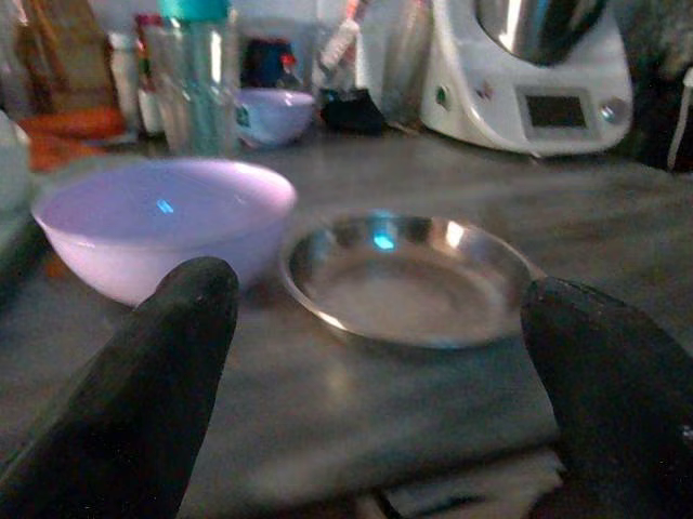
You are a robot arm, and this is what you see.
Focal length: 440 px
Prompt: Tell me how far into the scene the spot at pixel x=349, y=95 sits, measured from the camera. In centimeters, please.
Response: Maybe 70.0 centimeters.

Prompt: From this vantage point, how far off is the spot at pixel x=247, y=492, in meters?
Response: The camera is 0.178 meters from the spot at pixel x=247, y=492.

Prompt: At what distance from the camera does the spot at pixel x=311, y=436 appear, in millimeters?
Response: Roughly 200 millimeters from the viewpoint.

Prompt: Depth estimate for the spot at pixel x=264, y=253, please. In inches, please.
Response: Its depth is about 10.1 inches.

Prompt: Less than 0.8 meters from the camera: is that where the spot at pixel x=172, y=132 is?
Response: yep

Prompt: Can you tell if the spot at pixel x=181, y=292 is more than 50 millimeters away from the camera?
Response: yep

